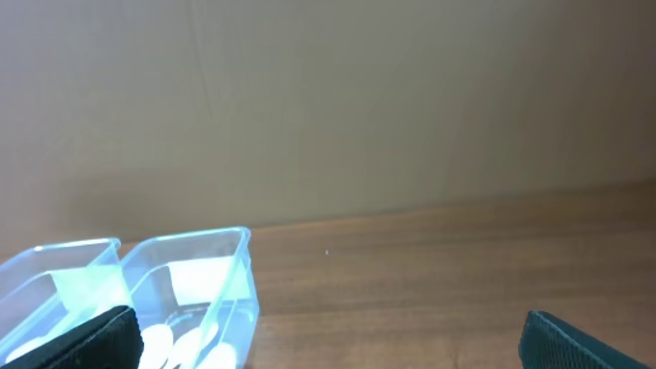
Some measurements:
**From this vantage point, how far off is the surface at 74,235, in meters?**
0.701

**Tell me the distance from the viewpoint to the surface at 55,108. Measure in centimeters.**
61.4

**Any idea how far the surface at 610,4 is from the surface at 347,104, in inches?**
14.7

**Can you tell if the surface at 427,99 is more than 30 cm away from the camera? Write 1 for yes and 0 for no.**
1

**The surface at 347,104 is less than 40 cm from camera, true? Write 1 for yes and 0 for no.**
0

